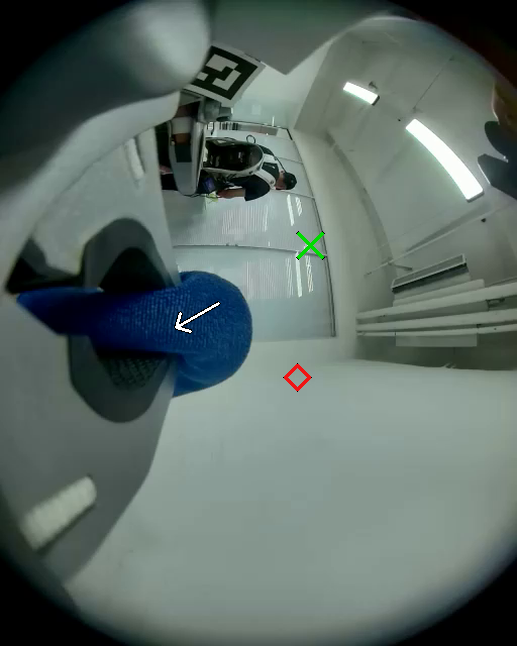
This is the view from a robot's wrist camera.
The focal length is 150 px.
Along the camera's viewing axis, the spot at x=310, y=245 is 181.7 cm out.
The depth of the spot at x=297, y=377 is 116.4 cm.
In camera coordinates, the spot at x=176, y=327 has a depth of 7.6 cm.
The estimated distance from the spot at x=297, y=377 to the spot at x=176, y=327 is 122.2 cm.
